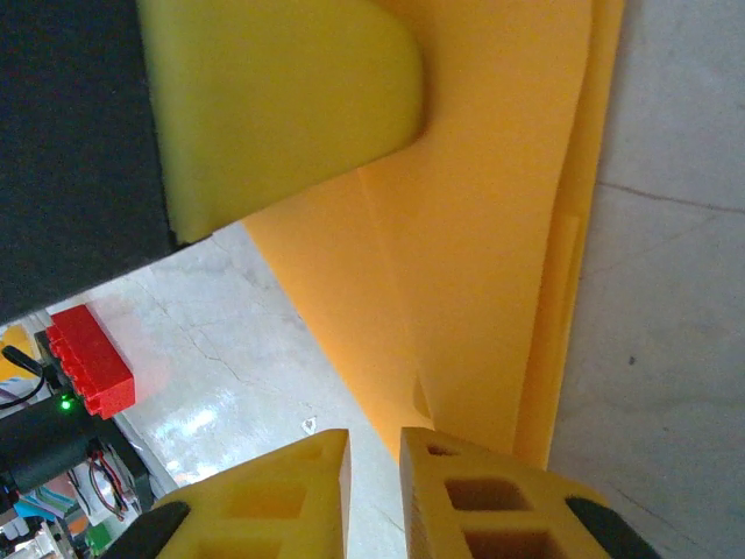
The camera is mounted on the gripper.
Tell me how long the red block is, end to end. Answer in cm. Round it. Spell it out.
seven centimetres
